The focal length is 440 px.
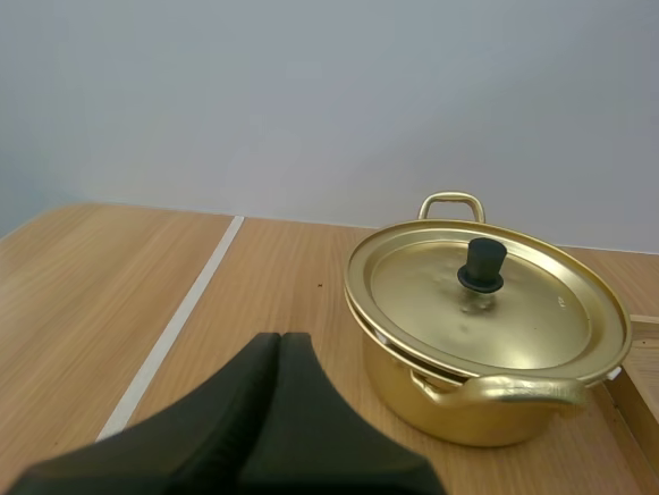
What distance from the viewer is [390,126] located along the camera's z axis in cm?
43.0

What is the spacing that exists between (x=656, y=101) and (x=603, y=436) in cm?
30.0

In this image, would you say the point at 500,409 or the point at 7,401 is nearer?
the point at 500,409

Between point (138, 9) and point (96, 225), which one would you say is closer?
point (138, 9)

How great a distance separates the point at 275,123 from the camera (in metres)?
0.442

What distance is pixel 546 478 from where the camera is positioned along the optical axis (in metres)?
0.247

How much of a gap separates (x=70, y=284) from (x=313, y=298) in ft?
0.693

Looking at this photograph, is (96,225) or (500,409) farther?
(96,225)

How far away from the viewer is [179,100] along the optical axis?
440 mm

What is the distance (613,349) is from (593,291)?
0.188 ft

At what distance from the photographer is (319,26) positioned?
0.388m

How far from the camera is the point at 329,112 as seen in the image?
430 millimetres

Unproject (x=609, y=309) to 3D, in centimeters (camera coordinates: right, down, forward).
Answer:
(17.0, 3.8, 26.6)

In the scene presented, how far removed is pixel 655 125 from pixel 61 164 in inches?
24.11

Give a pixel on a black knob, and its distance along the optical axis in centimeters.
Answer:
(481, 262), 26.2 centimeters

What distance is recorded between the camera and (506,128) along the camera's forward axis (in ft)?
1.369

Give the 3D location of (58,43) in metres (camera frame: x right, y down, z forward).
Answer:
(-0.264, -0.199, 0.422)

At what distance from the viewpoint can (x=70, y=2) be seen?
0.401m
